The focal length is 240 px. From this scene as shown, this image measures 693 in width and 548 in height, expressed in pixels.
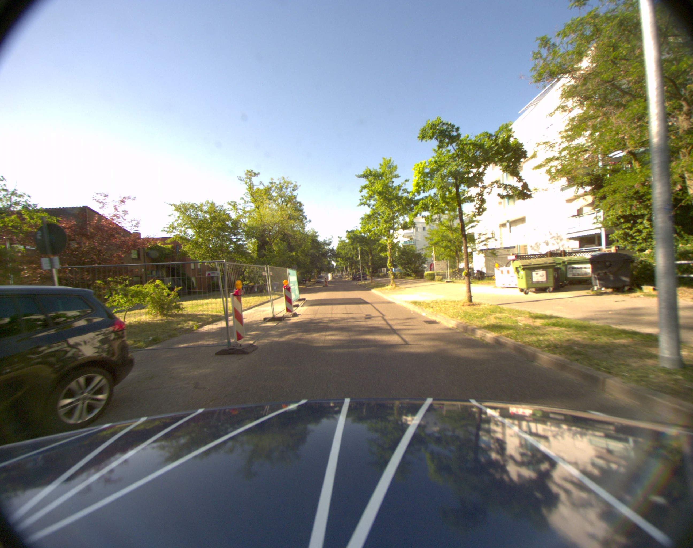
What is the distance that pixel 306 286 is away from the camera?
119 ft

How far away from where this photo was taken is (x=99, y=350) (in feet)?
9.90

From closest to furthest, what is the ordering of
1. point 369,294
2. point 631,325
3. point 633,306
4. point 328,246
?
point 631,325, point 633,306, point 369,294, point 328,246

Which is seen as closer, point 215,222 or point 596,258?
point 596,258

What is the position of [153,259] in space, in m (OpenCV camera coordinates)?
(-24.39, -2.10, 30.54)

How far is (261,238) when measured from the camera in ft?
95.5

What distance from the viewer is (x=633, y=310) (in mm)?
6553

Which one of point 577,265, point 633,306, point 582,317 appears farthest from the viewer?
point 577,265

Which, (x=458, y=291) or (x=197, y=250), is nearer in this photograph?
(x=458, y=291)

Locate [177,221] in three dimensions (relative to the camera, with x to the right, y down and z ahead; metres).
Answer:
(-16.01, -5.16, 22.82)

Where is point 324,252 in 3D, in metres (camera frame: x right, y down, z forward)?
(-6.11, -6.11, 62.70)

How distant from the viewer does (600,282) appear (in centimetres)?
881

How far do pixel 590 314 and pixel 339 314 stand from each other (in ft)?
25.1

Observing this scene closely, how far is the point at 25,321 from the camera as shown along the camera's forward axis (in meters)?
2.49

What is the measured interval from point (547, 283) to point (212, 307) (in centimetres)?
1743

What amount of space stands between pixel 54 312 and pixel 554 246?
1135 inches

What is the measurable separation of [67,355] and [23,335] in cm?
42

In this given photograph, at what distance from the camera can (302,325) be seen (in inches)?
320

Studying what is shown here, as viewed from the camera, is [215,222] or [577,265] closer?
[577,265]

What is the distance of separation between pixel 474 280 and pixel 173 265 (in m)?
37.9

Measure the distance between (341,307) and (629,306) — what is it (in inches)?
382

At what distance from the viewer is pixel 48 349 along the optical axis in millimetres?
2546

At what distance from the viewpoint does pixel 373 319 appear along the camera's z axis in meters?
8.51
